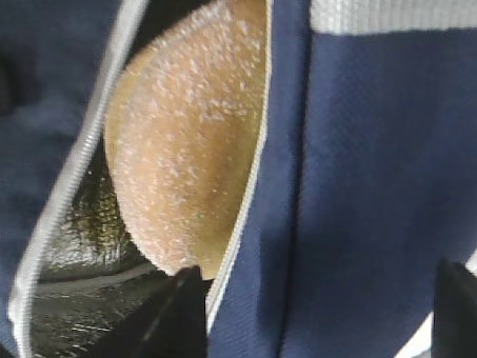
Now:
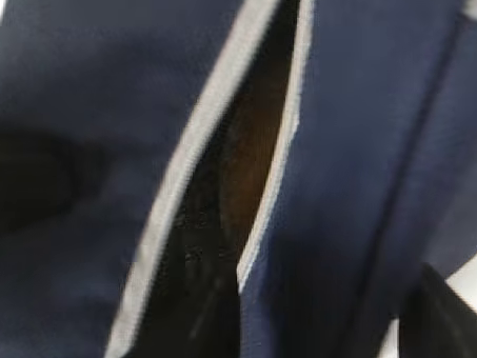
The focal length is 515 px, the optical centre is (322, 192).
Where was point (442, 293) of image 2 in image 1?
on the gripper
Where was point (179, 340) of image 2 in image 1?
on the gripper
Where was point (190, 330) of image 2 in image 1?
on the gripper
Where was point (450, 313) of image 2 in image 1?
on the gripper
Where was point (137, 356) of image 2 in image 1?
on the gripper
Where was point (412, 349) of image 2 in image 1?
on the gripper
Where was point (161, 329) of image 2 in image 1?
on the gripper
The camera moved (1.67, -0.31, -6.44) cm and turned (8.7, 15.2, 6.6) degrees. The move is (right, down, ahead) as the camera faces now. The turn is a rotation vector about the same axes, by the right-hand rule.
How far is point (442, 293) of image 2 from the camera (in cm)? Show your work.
Same point in image 1: it moves with the camera, so can't triangulate
Estimated depth ≈ 10.1 cm
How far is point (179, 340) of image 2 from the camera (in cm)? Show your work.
Same point in image 1: it moves with the camera, so can't triangulate
Estimated depth ≈ 8.6 cm
